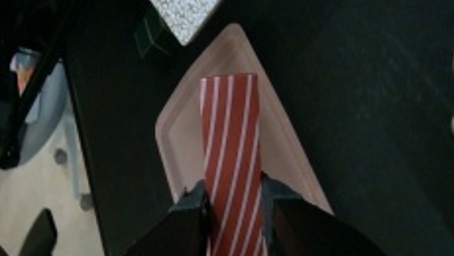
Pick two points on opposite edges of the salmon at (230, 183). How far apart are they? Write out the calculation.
Physical size ≈ 2.2 cm
Edges: (205, 184), (260, 182)
Size in the image = sqrt((260 - 205)^2 + (184 - 182)^2) = 55 px
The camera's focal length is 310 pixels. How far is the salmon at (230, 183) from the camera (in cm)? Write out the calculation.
Depth = focal length * physical size / size in the image = 310 * 2.2 / 55 = 12.4 cm
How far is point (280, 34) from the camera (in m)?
0.293
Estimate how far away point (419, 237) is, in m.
0.205
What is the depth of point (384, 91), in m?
0.231
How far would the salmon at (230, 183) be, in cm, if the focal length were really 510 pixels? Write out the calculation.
Depth = focal length * physical size / size in the image = 510 * 2.2 / 55 = 20.4 cm
